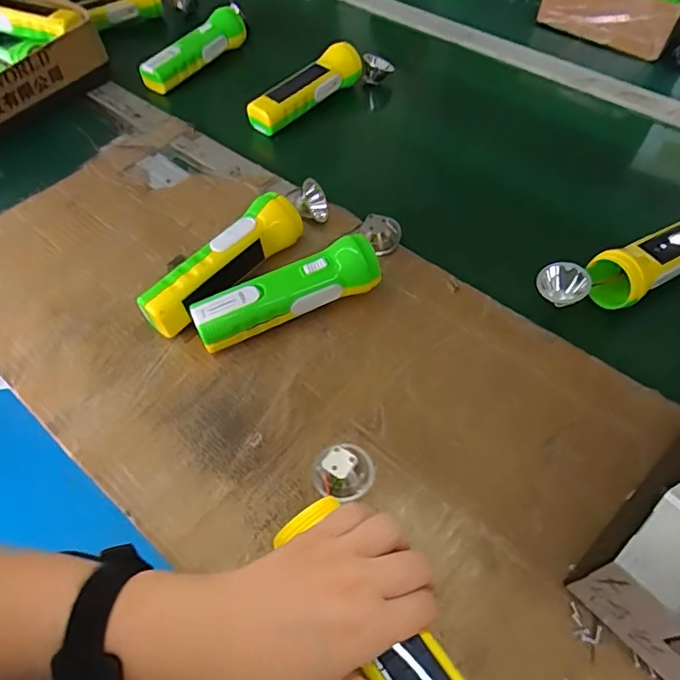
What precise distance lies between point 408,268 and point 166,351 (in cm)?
23.6

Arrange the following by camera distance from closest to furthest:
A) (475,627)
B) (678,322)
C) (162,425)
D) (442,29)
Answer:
(475,627)
(162,425)
(442,29)
(678,322)

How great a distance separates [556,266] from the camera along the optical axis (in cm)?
46.3

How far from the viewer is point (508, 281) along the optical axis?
972 millimetres

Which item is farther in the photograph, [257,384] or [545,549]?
[257,384]

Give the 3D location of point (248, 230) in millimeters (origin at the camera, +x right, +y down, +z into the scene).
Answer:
(-83, -100, 467)

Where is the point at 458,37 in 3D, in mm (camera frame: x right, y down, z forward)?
(179, -458, 775)

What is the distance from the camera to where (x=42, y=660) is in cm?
24.4

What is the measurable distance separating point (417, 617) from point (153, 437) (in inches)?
9.39

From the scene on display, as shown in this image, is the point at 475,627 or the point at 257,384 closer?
the point at 475,627

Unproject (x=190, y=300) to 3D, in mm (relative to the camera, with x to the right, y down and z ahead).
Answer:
(-126, -33, 432)

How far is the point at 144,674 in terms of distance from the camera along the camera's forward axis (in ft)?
0.802

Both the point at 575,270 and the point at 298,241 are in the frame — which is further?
the point at 298,241

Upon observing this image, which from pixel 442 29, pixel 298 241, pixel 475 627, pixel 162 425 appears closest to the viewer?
pixel 475 627

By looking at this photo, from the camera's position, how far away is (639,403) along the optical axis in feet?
1.346

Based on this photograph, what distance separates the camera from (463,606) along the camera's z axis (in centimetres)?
32.7

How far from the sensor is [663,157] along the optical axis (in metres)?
0.793

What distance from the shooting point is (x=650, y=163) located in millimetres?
806

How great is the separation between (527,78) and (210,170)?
53.6 centimetres

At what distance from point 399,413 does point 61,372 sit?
28.7cm

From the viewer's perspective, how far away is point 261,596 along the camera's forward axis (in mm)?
253

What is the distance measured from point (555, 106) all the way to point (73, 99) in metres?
0.706

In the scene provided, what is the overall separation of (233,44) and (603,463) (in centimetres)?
71.7
